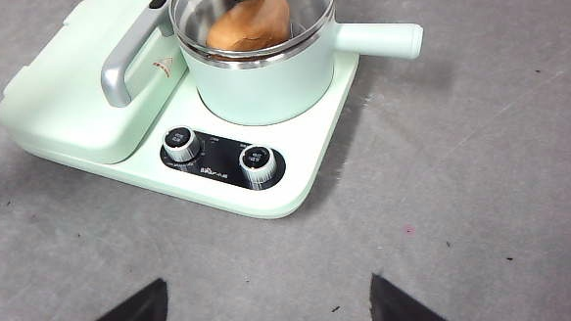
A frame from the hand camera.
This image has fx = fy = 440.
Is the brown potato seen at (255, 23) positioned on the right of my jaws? No
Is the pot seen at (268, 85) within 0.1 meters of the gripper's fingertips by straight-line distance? No
